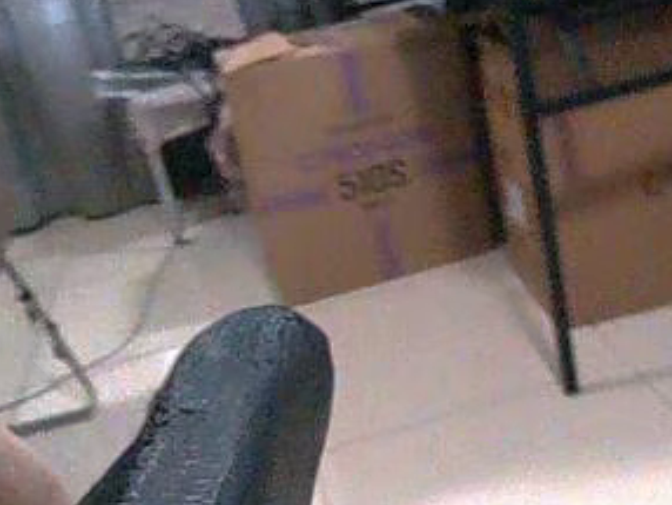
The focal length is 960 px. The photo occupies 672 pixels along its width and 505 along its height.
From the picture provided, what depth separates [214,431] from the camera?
74 mm

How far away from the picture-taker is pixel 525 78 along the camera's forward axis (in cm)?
130.2

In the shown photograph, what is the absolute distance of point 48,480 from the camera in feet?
2.322

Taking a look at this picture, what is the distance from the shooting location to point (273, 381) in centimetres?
8.1

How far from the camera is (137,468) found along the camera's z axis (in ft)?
0.238
